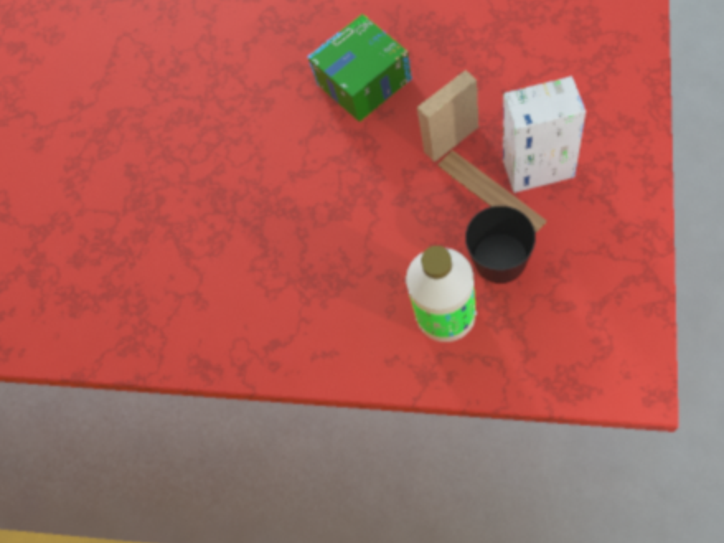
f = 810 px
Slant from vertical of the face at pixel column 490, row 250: 89°
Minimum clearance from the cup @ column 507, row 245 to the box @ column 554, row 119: 2.0 inches
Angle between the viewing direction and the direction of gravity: 25°
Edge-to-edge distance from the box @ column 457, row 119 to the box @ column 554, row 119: 2.2 inches
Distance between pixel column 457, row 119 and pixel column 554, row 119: 5.9 inches
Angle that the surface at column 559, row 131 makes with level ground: 90°
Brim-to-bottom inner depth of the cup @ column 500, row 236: 2.2 inches
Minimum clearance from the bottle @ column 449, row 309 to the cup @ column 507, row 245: 0.7 inches
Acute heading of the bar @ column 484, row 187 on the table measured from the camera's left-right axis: 44°
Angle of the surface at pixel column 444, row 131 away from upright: 0°
